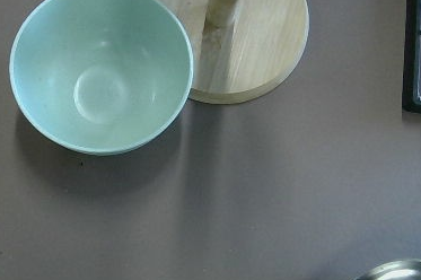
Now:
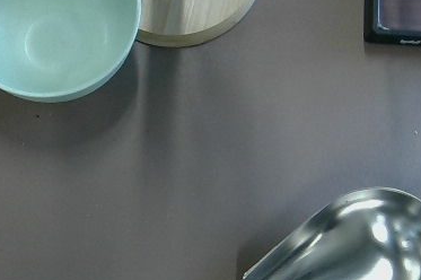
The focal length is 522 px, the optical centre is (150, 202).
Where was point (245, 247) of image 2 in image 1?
out of view
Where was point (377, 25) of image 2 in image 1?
[417, 96]
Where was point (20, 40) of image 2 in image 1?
[70, 89]
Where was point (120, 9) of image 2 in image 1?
[170, 68]
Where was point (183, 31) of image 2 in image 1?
[228, 89]
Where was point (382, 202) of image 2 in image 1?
[416, 272]
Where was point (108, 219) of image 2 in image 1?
[146, 270]
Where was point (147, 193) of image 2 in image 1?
[185, 247]
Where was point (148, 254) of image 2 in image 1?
out of view
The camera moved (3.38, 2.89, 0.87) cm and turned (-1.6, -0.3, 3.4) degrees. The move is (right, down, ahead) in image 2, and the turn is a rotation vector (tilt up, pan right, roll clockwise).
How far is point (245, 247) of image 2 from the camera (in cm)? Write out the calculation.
Match in image 1: out of view, so can't triangulate
Estimated depth ≈ 40.0 cm
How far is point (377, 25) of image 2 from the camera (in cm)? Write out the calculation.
Match in image 1: (417, 96)
Lens distortion: small
Corrected for the turn = (417, 96) rotated by (1.6, 0.3, -3.4) degrees = (415, 65)
Disparity in y = 65 − 25 = 40 px
Pixels from centre = 65 − 202 = -137 px
Depth = (focal length × move down − pixels from centre × move ahead) ÷ disparity = (522 × 2.89 − (-137) × 0.87) ÷ 40 = (1508.58 − (-119.19)) ÷ 40 = 1627.77 ÷ 40 = 40.7 cm
